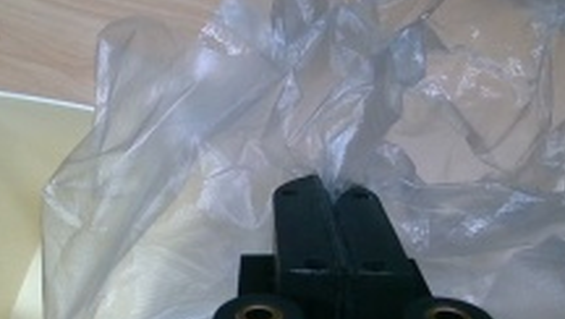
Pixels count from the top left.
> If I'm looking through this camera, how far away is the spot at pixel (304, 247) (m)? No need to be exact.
0.09 metres or so.
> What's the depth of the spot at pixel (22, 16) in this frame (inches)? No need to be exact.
Roughly 19 inches.
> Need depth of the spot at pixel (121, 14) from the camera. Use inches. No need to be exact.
Approximately 19 inches.
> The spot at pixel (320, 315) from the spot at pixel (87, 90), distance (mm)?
I get 414 millimetres.
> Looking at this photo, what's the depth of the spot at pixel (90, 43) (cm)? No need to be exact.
It's 47 centimetres away.
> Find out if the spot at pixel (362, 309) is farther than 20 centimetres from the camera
Nope
